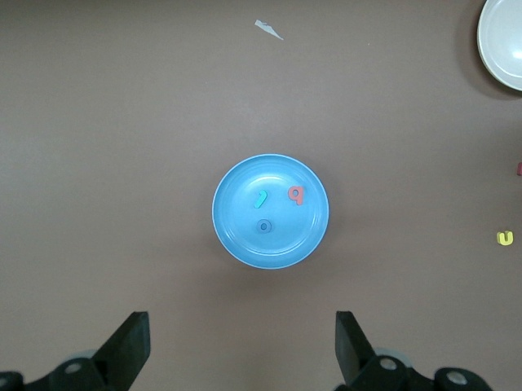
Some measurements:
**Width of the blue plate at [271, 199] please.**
Approx. 19.6 centimetres

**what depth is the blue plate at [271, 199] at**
Approx. 54.9 centimetres

